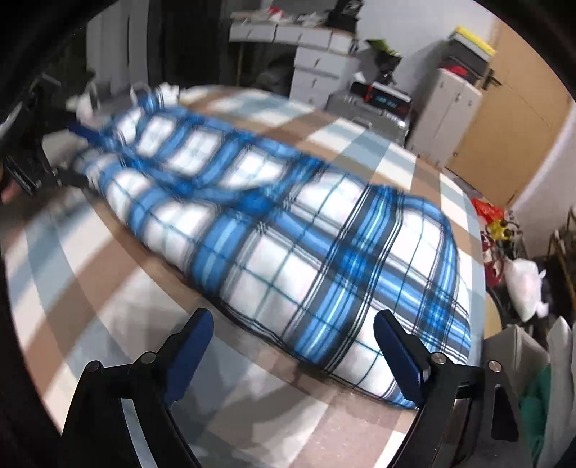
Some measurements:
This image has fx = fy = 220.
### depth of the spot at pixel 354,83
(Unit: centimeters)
95.3 centimeters

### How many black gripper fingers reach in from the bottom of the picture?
Two fingers

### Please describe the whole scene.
A blue, white and black plaid cloth lies loosely folded on a flat surface with broad brown, white and pale blue stripes. Two black gripper fingers point toward it from the bottom of the view. Behind it is a cluttered room with pale drawers, boxes and assorted items.

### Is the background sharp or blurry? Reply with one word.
Blurry

